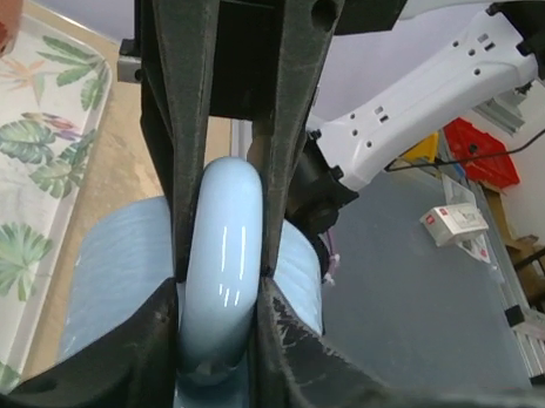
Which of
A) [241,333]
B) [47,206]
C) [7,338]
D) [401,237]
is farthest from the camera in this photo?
[401,237]

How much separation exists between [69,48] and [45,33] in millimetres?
32

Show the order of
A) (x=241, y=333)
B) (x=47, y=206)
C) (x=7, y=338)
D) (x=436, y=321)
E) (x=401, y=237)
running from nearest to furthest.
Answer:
1. (x=241, y=333)
2. (x=7, y=338)
3. (x=47, y=206)
4. (x=436, y=321)
5. (x=401, y=237)

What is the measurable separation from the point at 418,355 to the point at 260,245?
577 mm

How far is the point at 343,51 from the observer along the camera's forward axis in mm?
750

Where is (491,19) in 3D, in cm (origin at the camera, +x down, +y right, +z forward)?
(-15.5, 18.3, 43.0)

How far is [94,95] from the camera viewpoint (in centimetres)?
57.8

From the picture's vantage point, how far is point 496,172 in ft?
9.643

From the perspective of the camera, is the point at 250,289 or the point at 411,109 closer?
the point at 250,289

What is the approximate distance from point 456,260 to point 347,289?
0.284 m

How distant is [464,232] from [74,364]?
32.00 inches

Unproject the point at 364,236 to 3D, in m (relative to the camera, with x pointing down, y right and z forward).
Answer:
(0.046, 0.129, 0.723)

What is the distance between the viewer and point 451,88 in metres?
0.443

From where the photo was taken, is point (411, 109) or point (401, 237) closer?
point (411, 109)

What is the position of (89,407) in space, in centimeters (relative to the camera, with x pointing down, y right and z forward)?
(2.5, -2.2, 6.0)

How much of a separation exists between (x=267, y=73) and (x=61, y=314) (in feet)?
1.130

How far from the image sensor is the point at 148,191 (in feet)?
1.803

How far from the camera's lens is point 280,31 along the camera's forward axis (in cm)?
14.2

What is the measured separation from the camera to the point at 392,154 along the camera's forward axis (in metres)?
0.486

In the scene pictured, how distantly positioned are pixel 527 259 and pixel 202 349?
7.933 feet

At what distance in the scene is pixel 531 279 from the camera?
7.197ft

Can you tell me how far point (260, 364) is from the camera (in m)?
0.107

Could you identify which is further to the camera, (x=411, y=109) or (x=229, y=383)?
(x=411, y=109)
